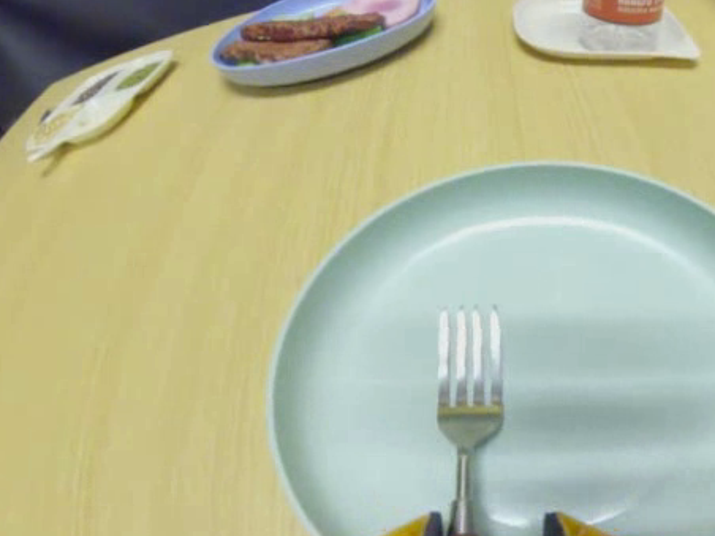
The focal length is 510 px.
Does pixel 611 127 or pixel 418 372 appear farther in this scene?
pixel 611 127

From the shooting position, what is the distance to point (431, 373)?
18.5cm

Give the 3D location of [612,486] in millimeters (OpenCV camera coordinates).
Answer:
(81, 84, 139)

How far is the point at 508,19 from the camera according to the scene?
0.391 meters

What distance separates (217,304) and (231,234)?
5.0cm

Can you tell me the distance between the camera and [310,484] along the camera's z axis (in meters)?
0.159

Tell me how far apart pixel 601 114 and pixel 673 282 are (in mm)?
149

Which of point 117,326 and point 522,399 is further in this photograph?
point 117,326

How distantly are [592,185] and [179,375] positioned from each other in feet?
0.695

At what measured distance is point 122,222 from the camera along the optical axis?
1.028 feet

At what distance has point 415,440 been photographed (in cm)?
17.0

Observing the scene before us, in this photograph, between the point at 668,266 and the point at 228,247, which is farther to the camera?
the point at 228,247

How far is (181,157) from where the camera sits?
0.345 metres

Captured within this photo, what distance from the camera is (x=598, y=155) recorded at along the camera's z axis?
0.248 meters

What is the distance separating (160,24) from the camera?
644mm

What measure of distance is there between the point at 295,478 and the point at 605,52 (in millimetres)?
358

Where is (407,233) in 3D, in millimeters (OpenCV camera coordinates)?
(21, -17, 217)

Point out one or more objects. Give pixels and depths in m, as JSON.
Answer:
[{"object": "fork", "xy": [467, 418], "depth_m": 0.167}, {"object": "small white tray", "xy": [551, 22], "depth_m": 0.359}, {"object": "blue dish", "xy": [325, 30], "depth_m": 0.375}, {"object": "plate", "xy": [677, 354], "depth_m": 0.162}, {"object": "light wooden bench", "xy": [108, 354], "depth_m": 0.242}, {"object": "small flat packet", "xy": [97, 101], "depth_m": 0.456}]
